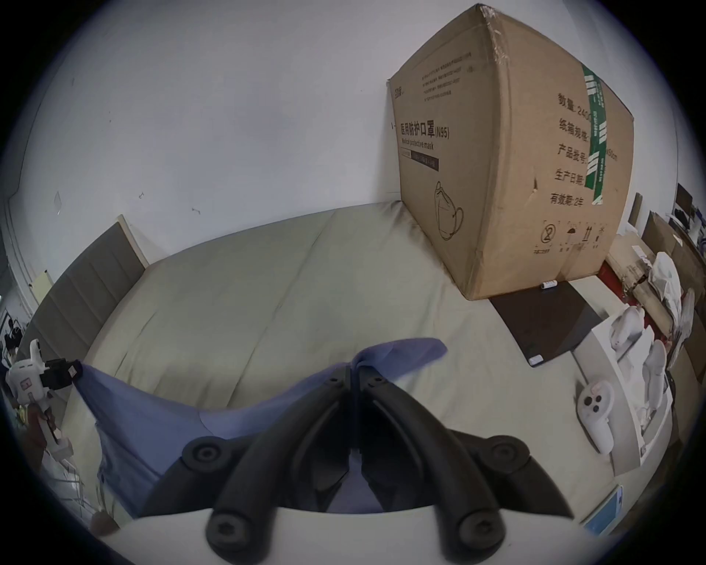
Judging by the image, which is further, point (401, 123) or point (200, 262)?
point (200, 262)

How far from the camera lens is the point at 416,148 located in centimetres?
48.3

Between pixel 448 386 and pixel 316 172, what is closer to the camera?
pixel 448 386

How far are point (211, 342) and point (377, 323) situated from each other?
338 mm

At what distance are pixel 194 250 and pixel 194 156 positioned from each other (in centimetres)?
43.1

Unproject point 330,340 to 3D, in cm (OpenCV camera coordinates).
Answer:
(-3.6, 9.5, 33.4)

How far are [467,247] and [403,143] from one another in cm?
47.5

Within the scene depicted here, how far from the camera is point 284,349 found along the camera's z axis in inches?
13.08

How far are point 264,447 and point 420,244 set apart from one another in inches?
21.23

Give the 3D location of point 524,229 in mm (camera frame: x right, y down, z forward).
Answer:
(277, -86, 255)

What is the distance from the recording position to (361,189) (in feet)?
2.585

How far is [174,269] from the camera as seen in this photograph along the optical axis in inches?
27.23

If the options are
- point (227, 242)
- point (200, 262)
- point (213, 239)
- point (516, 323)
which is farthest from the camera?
point (213, 239)

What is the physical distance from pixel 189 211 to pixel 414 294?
3.389 feet

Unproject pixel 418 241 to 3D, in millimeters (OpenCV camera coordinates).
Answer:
(176, -109, 533)

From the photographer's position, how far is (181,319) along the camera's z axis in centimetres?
43.1

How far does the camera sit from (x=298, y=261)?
540mm

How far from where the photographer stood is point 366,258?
1.649ft

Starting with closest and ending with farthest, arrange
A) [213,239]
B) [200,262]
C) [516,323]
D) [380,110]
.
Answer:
1. [516,323]
2. [380,110]
3. [200,262]
4. [213,239]

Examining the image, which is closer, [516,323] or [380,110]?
[516,323]

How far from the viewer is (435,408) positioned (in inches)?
8.86

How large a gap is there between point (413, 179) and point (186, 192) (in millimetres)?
961

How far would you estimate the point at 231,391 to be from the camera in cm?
27.5
